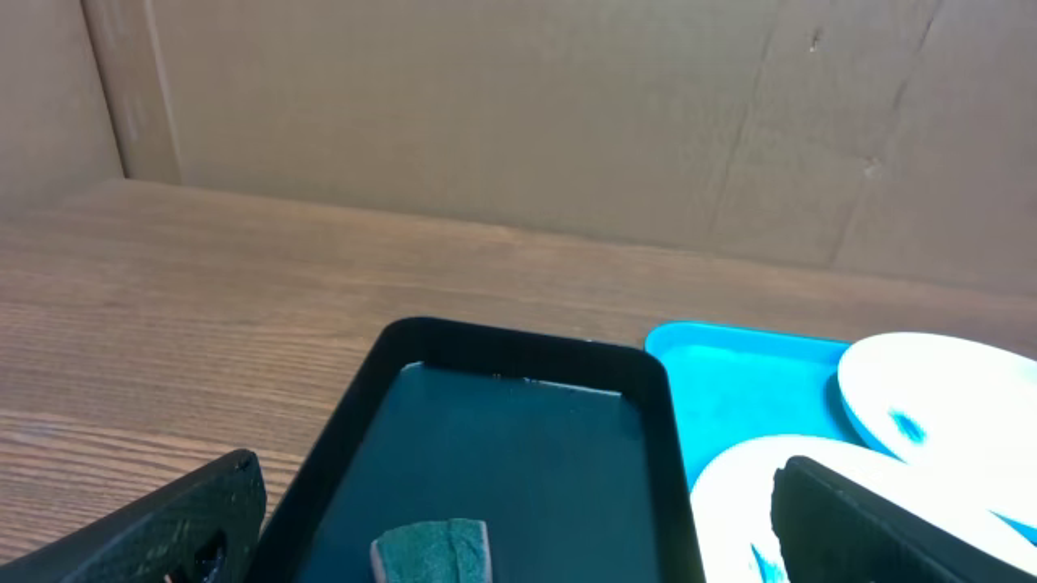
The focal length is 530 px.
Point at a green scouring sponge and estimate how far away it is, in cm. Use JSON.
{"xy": [426, 551], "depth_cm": 22.7}
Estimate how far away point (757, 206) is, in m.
0.588
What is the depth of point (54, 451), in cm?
28.9
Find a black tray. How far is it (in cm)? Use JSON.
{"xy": [503, 428], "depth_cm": 33.3}
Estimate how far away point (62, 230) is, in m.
0.514
